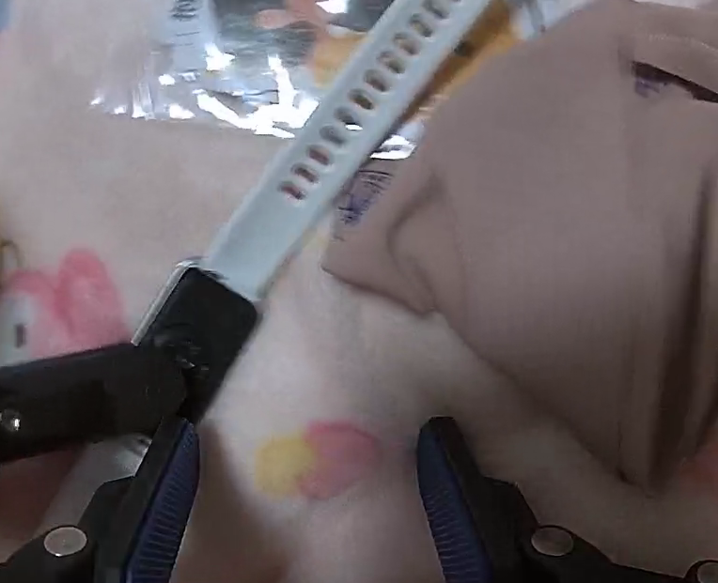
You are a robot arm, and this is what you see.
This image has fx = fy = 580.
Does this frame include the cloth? Yes
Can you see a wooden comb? No
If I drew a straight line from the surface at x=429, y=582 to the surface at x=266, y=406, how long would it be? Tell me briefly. Around 4.2 cm, point to point.
